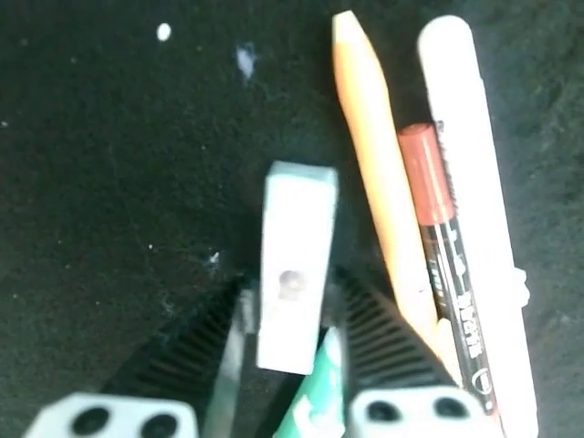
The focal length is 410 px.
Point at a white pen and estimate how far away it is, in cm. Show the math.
Location: (457, 98)
Opposite edges: (461, 232), (505, 222)
Size in the image = sqrt((505 - 461)**2 + (232 - 222)**2) = 45 px
Real size ~ 1.3 cm
Distance from the camera = focal length * real size / size in the image = 410 * 1.3 / 45 = 11.8 cm
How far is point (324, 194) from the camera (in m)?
0.11
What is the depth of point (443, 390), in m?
0.08
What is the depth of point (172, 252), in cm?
14.0
